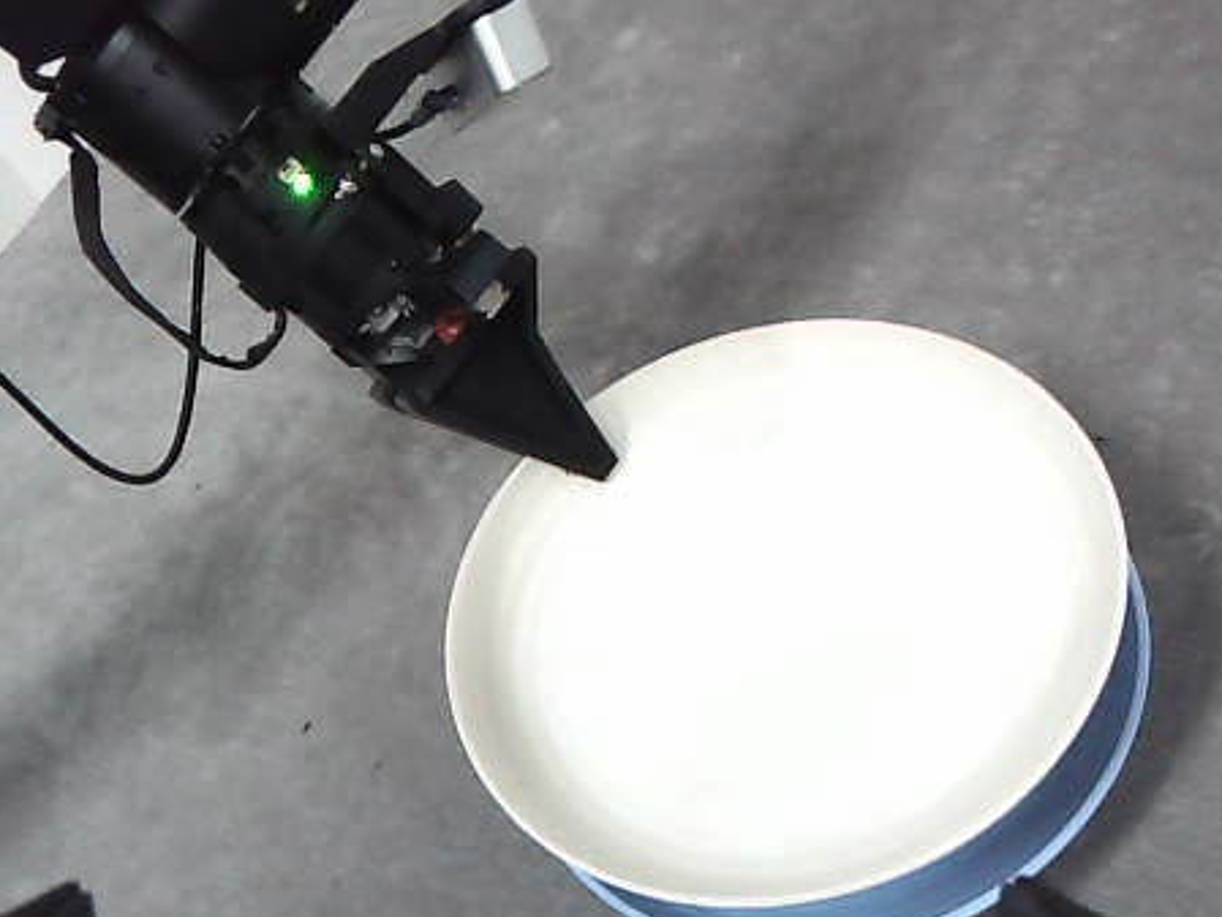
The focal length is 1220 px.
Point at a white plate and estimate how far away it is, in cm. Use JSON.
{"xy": [760, 668], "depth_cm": 39.3}
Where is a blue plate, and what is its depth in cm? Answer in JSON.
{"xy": [923, 902], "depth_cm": 33.3}
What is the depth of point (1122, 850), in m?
0.342
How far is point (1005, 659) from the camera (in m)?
0.355
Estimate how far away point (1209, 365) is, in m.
0.413
